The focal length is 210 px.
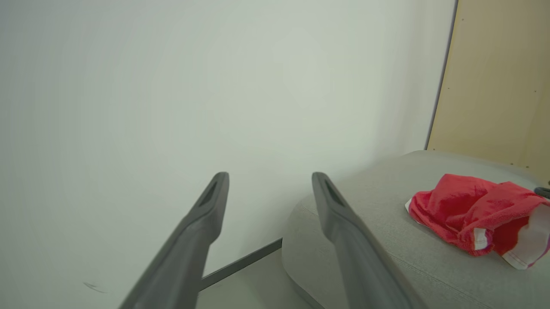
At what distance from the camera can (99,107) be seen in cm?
43.5

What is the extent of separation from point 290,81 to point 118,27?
477mm

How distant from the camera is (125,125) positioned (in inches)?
18.51

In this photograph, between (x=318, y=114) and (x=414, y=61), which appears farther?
(x=414, y=61)

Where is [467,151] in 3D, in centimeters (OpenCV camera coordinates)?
(112.6, -7.2, 118.2)

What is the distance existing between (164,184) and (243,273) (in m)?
0.466

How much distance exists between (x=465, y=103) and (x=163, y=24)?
1541 mm

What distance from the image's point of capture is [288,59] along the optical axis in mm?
676

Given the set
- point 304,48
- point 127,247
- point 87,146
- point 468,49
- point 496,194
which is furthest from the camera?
point 468,49

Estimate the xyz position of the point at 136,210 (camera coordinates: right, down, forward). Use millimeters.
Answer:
(-354, 121, 525)

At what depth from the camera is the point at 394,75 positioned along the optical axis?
1091mm

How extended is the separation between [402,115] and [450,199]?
3.369 ft

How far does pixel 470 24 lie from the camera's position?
42.54 inches

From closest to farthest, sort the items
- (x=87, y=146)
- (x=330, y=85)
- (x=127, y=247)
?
1. (x=87, y=146)
2. (x=127, y=247)
3. (x=330, y=85)

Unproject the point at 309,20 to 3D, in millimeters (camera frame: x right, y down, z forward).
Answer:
(112, -474, 677)

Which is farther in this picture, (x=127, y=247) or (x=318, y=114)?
(x=318, y=114)

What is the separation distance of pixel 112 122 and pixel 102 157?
0.083 meters

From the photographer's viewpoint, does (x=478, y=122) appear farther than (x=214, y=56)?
Yes

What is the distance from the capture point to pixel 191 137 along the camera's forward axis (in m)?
0.566

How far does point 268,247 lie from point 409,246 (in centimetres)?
58.0

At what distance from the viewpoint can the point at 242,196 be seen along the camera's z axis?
0.713 meters

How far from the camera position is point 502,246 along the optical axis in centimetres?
34.7

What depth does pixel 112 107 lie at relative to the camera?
1.470 feet
